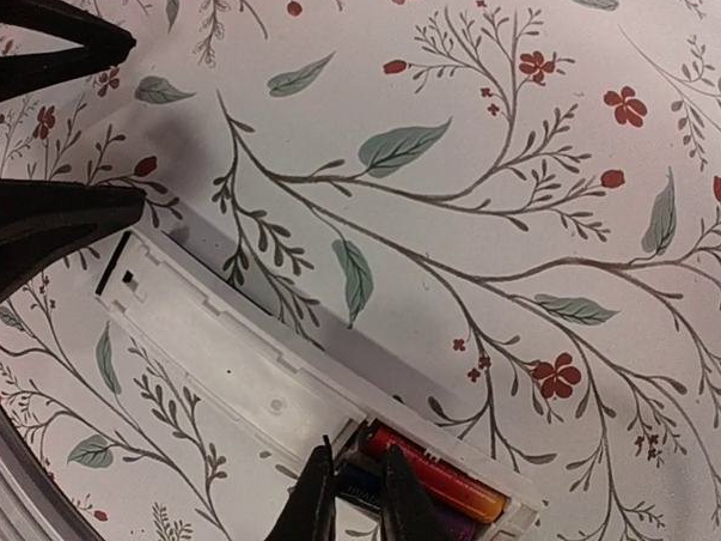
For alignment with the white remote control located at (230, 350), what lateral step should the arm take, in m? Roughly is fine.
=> 0.03 m to the left
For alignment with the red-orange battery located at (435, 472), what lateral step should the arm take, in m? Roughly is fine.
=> 0.02 m to the right
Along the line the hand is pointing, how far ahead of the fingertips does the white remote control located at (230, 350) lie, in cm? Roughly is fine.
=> 2 cm
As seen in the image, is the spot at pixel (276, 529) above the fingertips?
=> no
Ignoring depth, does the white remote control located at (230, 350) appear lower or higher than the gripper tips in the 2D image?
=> higher
